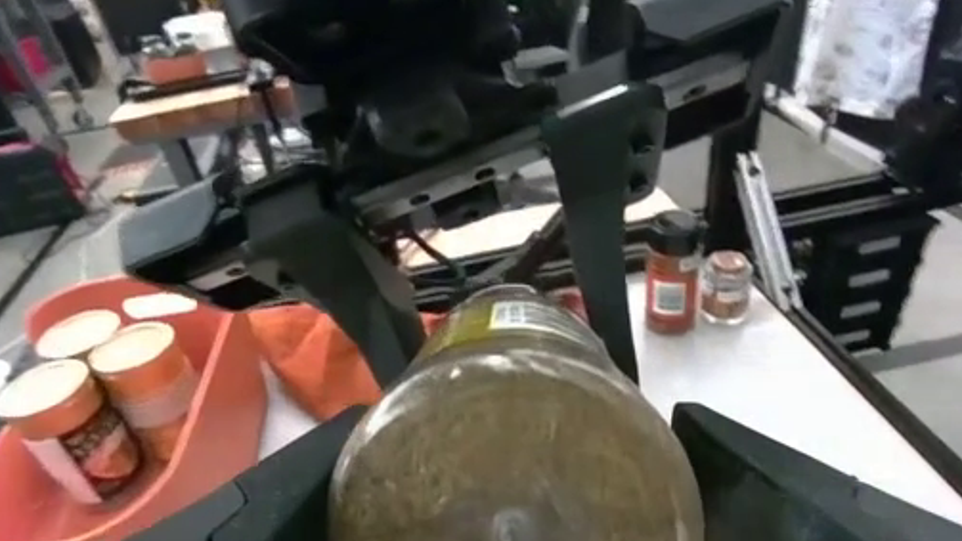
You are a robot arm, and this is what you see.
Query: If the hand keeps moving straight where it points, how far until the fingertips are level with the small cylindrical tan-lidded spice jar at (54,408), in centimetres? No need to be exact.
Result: Close to 28 centimetres.
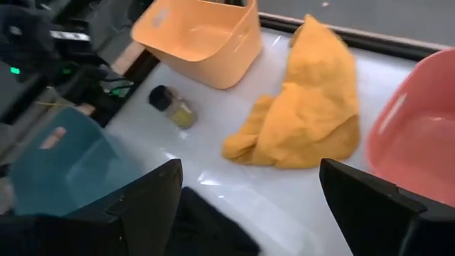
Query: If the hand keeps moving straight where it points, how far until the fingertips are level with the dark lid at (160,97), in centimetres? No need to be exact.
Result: Close to 32 centimetres.
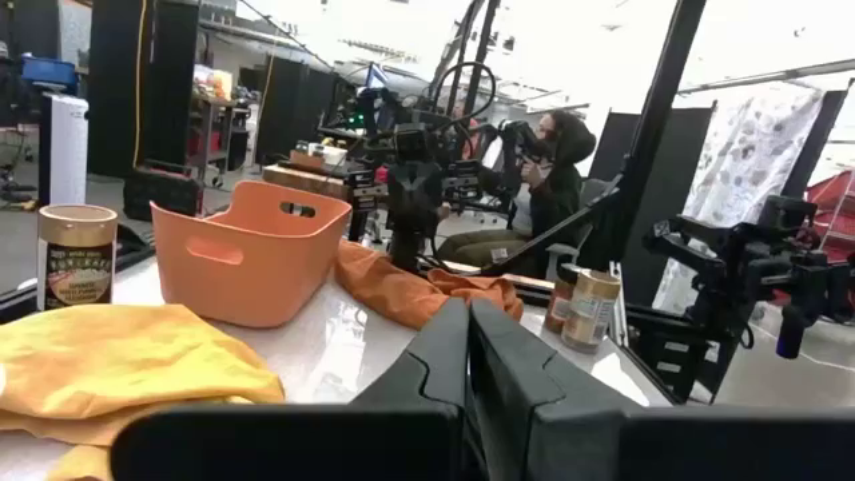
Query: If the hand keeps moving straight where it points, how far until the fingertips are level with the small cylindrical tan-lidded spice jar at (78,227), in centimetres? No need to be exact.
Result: Close to 28 centimetres.
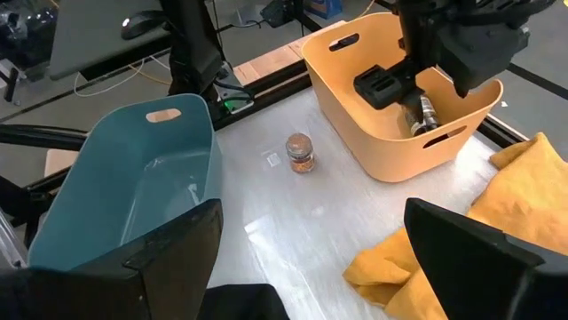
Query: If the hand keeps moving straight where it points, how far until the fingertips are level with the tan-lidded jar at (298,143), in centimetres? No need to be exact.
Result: Close to 32 centimetres.
